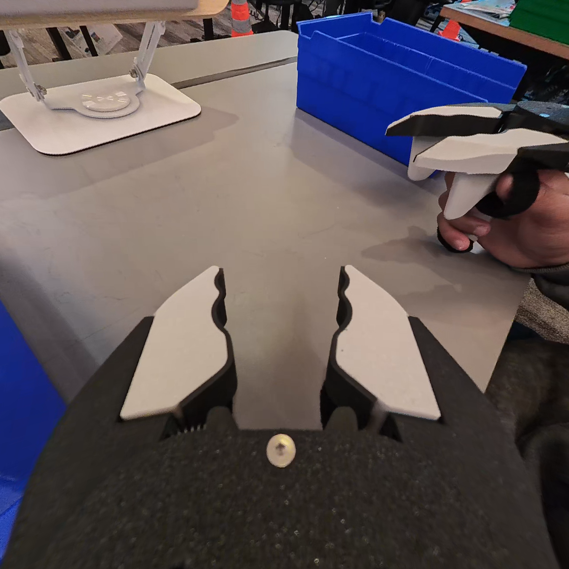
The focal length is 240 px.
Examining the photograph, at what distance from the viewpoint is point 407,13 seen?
1.49 meters

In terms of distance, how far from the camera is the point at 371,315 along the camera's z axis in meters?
0.09

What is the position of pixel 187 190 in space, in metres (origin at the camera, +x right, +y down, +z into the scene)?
(-0.114, -0.111, 0.280)

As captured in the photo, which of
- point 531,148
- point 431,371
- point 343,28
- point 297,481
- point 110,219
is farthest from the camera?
point 343,28

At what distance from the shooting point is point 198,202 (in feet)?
0.89

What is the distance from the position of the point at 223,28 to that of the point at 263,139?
3.73 meters

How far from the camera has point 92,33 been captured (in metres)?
1.56

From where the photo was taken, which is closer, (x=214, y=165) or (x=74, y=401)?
(x=74, y=401)

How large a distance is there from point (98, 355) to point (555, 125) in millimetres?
364

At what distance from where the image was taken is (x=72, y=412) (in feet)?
0.20

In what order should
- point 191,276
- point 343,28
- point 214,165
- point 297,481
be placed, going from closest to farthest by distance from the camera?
point 297,481 → point 191,276 → point 214,165 → point 343,28

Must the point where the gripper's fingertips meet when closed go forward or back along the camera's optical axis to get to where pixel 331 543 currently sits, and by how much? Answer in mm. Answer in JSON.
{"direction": "back", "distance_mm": 105}

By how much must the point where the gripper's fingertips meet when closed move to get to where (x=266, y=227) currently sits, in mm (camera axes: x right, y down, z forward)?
(-19, -53, 120)

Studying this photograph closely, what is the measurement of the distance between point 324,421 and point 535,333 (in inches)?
14.89

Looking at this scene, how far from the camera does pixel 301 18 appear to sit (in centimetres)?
263.7

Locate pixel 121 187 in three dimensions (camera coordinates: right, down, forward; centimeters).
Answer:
(-18.5, -10.9, 27.0)

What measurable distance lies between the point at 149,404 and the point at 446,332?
244 millimetres

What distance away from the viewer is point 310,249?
0.26 meters

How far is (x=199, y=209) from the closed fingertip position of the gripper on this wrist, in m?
0.17

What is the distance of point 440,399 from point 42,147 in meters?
0.44

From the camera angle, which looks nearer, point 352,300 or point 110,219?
point 352,300

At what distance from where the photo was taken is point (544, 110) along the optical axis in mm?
184

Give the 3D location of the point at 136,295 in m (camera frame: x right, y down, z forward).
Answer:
(-0.127, 0.010, 0.204)

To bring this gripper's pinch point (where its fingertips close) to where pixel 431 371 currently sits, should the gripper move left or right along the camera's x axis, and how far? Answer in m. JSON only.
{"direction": "right", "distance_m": 0.044}

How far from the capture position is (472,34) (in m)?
1.18

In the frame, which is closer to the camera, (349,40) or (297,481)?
(297,481)

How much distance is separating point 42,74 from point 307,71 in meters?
0.42
